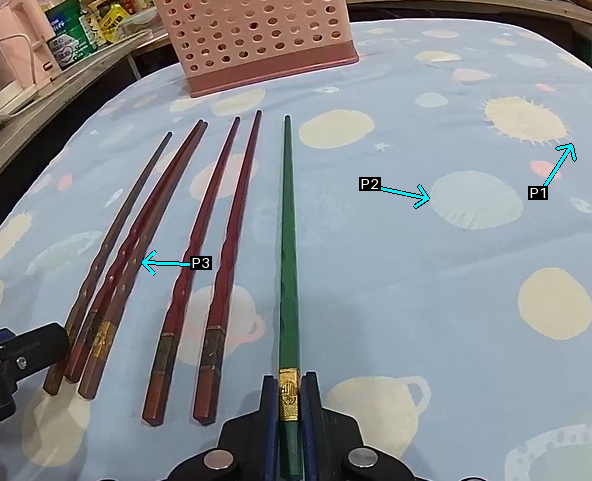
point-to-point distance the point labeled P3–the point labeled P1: 11.0 inches.
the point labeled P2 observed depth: 7.0 inches.
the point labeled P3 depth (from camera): 7.7 inches.
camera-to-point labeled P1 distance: 7.4 inches.
